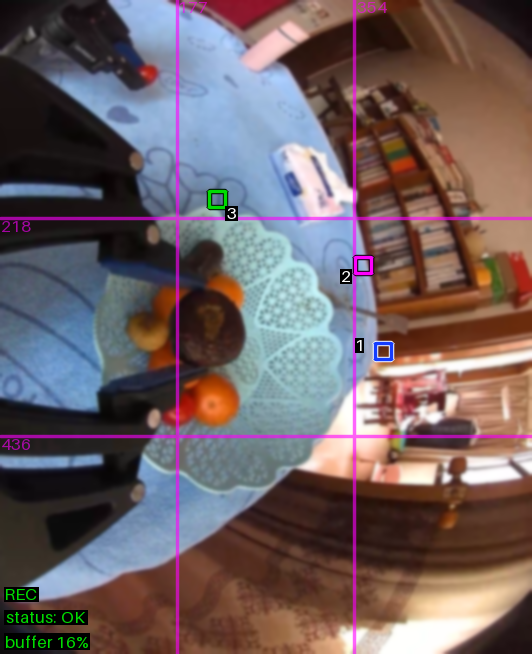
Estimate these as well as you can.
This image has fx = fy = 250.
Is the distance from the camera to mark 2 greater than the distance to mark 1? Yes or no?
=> No.
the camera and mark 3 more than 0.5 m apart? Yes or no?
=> No.
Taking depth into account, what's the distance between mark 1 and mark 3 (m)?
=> 1.26 m.
